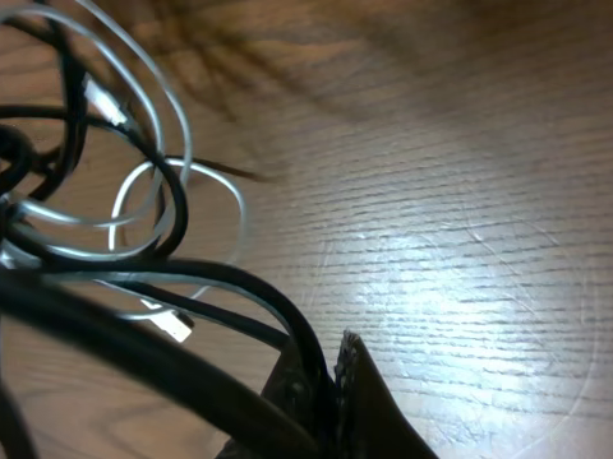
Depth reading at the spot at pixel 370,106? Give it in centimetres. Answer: 15.8
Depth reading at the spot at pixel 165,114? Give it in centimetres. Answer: 19.5
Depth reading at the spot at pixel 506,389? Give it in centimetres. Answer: 18.1
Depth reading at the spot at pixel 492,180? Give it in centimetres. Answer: 15.1
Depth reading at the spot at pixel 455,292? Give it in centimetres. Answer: 17.3
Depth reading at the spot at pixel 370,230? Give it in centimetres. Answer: 17.7
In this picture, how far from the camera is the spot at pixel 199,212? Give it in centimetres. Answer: 21.0
